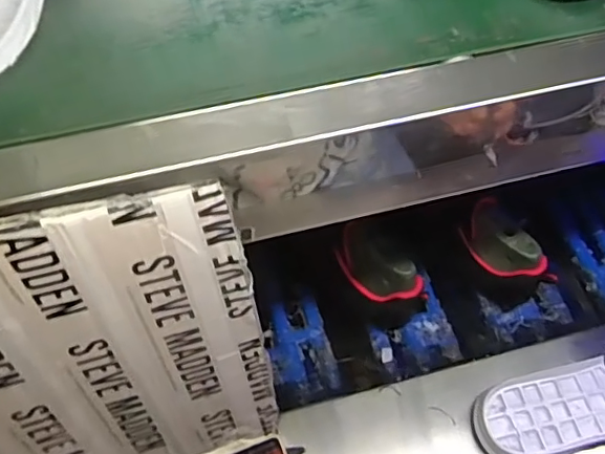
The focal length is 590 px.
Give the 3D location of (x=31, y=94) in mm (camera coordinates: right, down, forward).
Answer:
(-176, -87, 395)

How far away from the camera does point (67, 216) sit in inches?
13.38

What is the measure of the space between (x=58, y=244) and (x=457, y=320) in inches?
25.67

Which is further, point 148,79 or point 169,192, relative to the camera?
point 148,79

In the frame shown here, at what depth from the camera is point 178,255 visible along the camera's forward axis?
37.7cm

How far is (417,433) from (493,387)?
0.090 meters

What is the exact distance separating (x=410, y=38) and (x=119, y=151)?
8.31 inches

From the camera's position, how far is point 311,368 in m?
0.674

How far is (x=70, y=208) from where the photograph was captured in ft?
1.119

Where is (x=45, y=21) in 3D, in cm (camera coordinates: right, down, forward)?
(-18.5, -14.9, 43.7)

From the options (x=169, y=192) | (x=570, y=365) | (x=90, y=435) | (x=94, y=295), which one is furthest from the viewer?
(x=570, y=365)

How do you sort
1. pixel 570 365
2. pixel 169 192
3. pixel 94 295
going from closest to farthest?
pixel 169 192 < pixel 94 295 < pixel 570 365

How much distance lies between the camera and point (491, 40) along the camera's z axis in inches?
15.94

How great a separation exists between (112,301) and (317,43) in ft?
0.725

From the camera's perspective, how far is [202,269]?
391 millimetres

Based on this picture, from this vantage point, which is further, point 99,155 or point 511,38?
point 511,38

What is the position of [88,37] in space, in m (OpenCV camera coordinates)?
(-0.151, -0.136, 0.428)

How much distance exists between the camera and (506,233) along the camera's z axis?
642mm

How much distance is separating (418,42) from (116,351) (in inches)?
12.01

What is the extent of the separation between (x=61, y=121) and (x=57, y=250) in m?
0.087

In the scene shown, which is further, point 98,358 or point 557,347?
point 557,347

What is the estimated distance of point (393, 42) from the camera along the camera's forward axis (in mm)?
406

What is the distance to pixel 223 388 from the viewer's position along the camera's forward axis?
1.644ft
